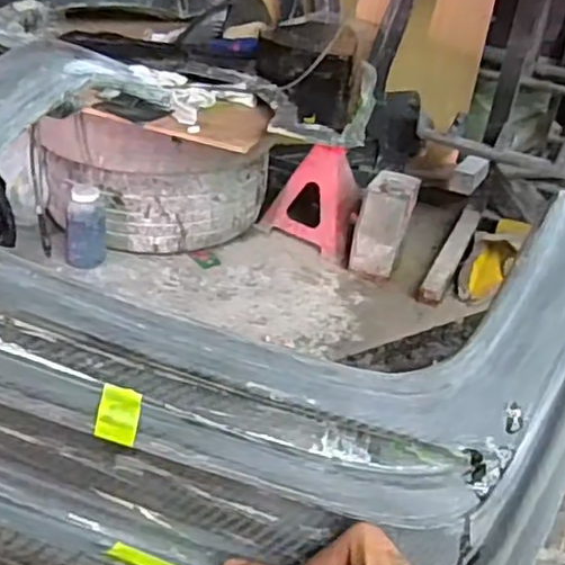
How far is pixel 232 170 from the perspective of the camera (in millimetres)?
1749

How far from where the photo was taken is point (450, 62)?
6.922ft

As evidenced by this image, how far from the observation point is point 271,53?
157.1 centimetres

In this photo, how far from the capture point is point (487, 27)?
2.033m

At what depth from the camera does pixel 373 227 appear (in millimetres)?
1757

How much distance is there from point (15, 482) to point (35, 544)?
0.107 feet

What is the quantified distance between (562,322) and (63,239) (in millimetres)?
1530

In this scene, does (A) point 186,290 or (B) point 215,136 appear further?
(A) point 186,290

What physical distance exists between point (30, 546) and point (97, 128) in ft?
4.448

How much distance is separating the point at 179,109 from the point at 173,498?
1.219 m

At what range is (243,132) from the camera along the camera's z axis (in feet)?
4.729

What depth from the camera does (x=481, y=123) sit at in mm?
2237

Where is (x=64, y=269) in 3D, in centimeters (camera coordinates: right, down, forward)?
(-54.6, -3.3, 176.8)

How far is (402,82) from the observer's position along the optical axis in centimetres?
219.0

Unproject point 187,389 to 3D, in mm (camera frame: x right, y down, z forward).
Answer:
(-46, 51, 348)

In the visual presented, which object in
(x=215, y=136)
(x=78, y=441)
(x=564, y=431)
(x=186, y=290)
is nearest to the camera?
(x=78, y=441)

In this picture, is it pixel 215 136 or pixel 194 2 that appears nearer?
pixel 215 136

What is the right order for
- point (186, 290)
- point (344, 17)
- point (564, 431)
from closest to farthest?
point (564, 431)
point (186, 290)
point (344, 17)

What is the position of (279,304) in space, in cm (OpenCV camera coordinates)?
(-0.8, 5.0, 169.1)

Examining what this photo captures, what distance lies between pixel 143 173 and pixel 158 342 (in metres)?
1.364

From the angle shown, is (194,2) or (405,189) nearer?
(405,189)

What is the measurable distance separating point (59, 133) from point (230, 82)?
403mm

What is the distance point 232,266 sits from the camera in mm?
1809
